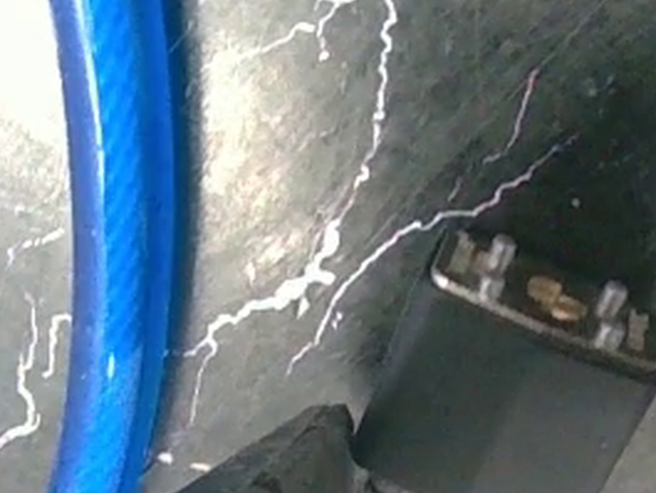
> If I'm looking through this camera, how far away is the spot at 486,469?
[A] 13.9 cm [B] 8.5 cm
[A]
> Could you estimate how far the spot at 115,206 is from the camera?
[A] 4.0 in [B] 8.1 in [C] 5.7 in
[C]
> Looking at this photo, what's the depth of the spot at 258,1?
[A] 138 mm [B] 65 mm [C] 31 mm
[A]
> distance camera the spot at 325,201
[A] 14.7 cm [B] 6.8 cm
[A]
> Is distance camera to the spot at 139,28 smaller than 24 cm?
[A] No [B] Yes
[B]
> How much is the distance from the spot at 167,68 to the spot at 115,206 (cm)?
1.9 cm
